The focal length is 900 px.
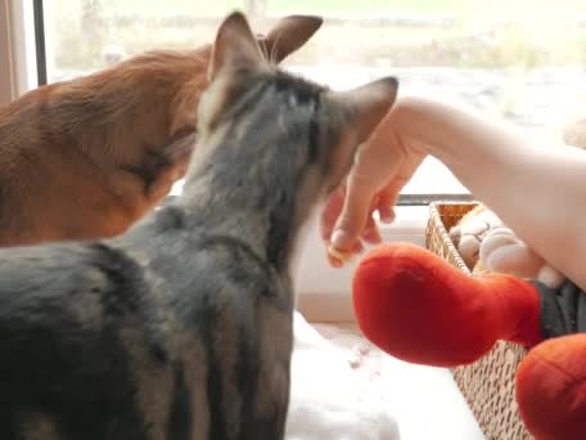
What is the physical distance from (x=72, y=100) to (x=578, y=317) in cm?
59

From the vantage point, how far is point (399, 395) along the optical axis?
1142 mm

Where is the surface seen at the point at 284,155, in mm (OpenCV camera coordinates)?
(-6, -48, 675)

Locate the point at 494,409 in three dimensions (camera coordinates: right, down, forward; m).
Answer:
(0.22, 0.21, 0.99)

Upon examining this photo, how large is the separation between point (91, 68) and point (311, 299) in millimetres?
473

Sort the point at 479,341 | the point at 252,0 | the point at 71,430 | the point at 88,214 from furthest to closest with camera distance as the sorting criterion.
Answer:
the point at 252,0 → the point at 88,214 → the point at 479,341 → the point at 71,430

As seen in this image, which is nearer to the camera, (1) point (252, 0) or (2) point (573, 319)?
(2) point (573, 319)

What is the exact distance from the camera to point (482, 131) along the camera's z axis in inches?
37.5

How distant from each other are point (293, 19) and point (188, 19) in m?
0.38

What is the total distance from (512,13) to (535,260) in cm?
59

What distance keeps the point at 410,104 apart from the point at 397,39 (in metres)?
0.46

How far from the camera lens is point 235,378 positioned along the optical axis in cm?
58

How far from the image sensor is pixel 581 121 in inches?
45.1

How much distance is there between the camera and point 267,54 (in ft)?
3.28

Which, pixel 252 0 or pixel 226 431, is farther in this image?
pixel 252 0

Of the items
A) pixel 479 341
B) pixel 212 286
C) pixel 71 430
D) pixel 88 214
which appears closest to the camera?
pixel 71 430

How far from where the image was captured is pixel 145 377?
522 mm

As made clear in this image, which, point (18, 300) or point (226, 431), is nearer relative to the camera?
point (18, 300)

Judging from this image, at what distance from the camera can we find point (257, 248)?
637 mm

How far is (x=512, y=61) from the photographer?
1.44 metres

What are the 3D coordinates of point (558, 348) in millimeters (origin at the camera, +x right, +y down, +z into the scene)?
(218, 105, 749)

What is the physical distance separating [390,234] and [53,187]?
0.53 meters

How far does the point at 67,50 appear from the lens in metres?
1.31
